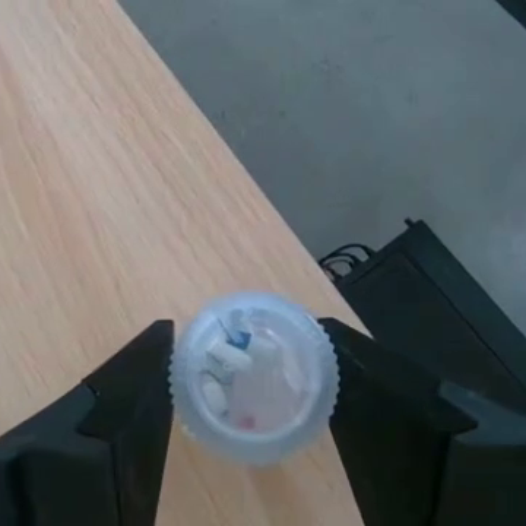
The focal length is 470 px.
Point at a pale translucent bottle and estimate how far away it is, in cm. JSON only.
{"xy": [250, 376], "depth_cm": 8.7}
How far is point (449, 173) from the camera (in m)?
1.074
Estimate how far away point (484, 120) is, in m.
1.102
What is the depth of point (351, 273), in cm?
63.8
